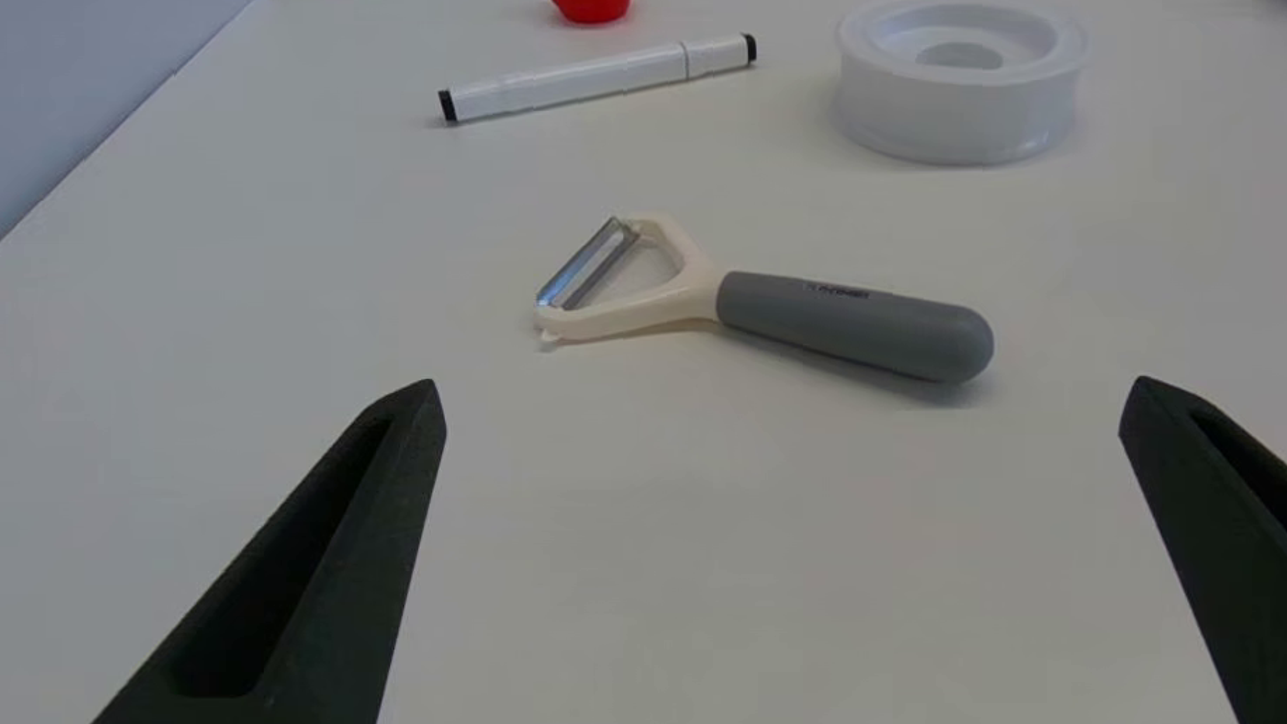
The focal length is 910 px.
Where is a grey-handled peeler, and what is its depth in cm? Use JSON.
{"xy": [758, 303], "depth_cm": 28.3}
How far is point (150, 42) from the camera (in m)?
0.469
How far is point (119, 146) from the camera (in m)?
0.425
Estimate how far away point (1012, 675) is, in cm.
19.9
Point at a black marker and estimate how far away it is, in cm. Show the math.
Location: (597, 75)
Edges: (442, 108), (754, 48)
Apparent span = √((754 − 442)² + (108 − 48)²) = 318 px
True span ≈ 15.4 cm
Depth = focal length × true span ÷ apparent span = 910 × 15.4 ÷ 318 = 44.1 cm
